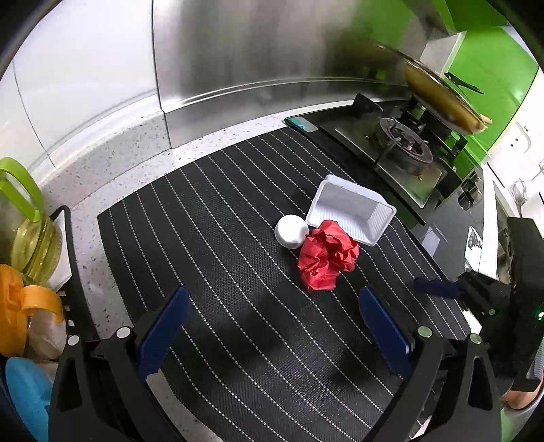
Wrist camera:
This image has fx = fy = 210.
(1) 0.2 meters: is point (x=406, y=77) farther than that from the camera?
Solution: yep
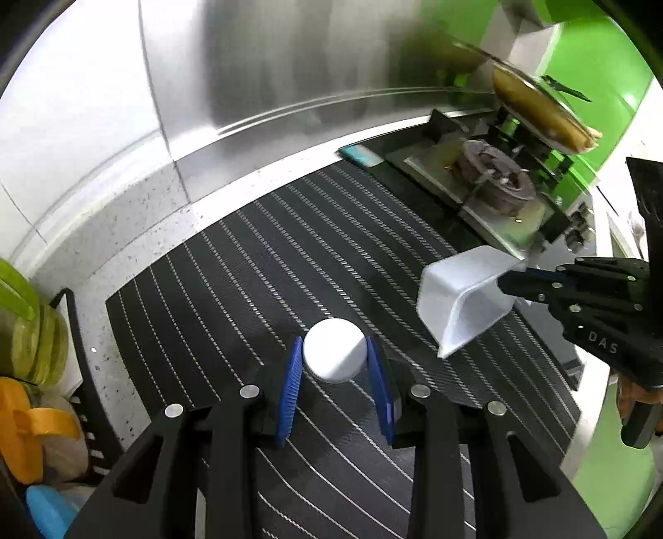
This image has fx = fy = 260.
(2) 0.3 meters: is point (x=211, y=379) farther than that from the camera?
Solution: nope
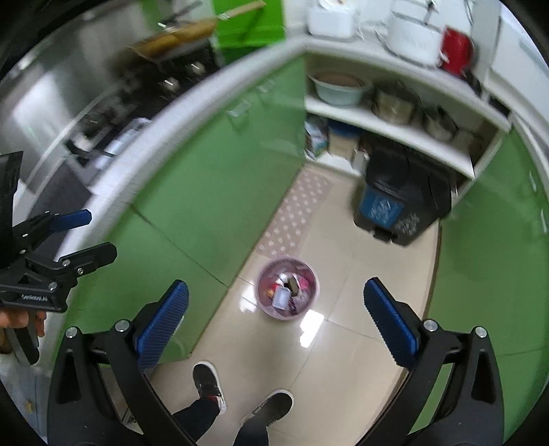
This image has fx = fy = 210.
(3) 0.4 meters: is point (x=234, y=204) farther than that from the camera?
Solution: yep
